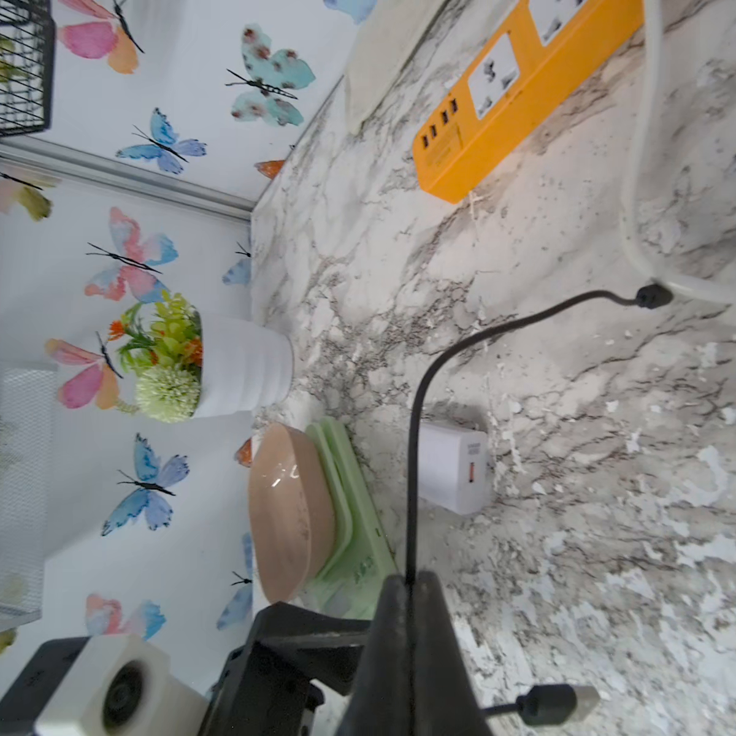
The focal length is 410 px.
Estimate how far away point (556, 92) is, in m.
0.241
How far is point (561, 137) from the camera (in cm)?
24.9
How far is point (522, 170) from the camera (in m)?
0.270
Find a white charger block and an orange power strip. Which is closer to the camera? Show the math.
White charger block: at (451, 456), depth ≈ 26.8 cm
Orange power strip: at (553, 42), depth ≈ 21.9 cm
Compare the depths: 21.9 < 26.8
Closer to the camera: orange power strip
